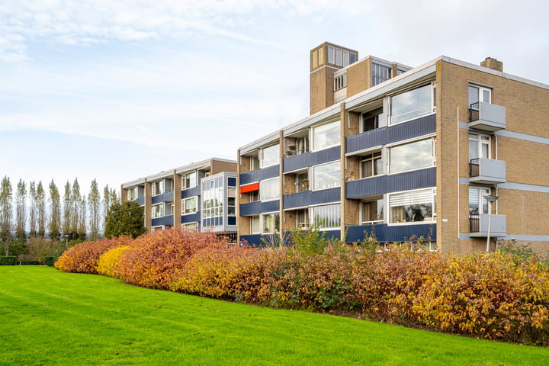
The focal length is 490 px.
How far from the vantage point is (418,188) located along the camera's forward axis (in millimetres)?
26328

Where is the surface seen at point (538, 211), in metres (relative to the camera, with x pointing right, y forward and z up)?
(15.55, 28.56, -1.68)

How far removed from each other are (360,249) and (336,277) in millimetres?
1506

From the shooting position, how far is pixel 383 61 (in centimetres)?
4634

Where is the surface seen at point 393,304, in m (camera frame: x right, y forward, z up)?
(3.27, 13.29, -3.33)

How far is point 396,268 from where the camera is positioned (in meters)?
13.6

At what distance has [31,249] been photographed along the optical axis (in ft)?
214

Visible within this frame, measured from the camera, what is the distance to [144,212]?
66.9m

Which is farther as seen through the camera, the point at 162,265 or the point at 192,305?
the point at 162,265

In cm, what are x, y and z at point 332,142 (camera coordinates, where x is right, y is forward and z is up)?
(412, 3425, 282)

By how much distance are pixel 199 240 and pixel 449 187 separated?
13148mm

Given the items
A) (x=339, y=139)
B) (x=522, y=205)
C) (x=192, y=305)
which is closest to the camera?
(x=192, y=305)

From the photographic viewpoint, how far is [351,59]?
175ft

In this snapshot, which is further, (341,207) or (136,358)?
(341,207)

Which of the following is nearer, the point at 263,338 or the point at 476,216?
the point at 263,338

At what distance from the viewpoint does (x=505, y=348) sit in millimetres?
9805

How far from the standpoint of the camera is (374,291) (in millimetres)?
14031

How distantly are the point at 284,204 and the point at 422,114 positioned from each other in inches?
622

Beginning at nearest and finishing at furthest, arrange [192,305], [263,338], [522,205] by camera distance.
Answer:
1. [263,338]
2. [192,305]
3. [522,205]

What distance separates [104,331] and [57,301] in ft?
20.6

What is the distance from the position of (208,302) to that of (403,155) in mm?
15625

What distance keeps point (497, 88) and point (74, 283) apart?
25272mm

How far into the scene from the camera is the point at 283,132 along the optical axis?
40188 millimetres
